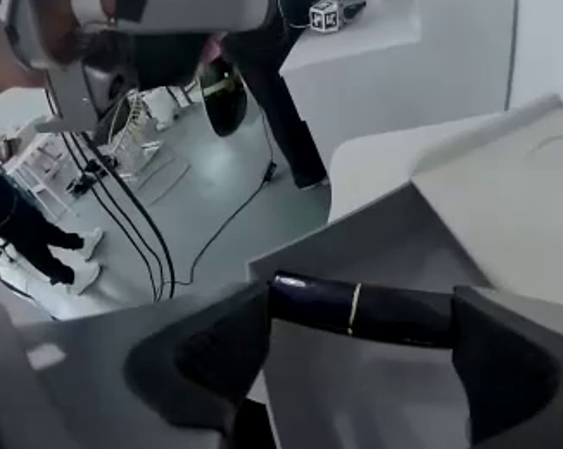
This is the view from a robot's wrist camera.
In this picture, how far from the camera is the open grey box seen at (368, 230)? Roughly is fine.
Answer:
0.2 metres
Is the gap between the camera and the point at (221, 232) smaller than 3 metres? Yes or no?
Answer:
yes
Find the real distance, not the image one, between the open grey box seen at (368, 230) and the dark makeup tube seen at (401, 318). Roughly is fine.
Answer:
0.1 metres
What's the depth to the point at (299, 97)? Roughly is fine.
Answer:
0.7 metres
The point at (537, 211) and the point at (206, 190): distance? Roughly is fine.
Answer:
1.9 metres
how far away is the point at (537, 211) from the camera in this shot
Roughly is fine.
Answer:
0.1 metres
which one closer to camera, the point at (130, 270) or the dark makeup tube seen at (401, 318)?
Answer:
the dark makeup tube seen at (401, 318)
Measure the straight-line distance from the point at (304, 220) to the point at (299, 97). Roughly is fine.
Answer:
0.7 metres
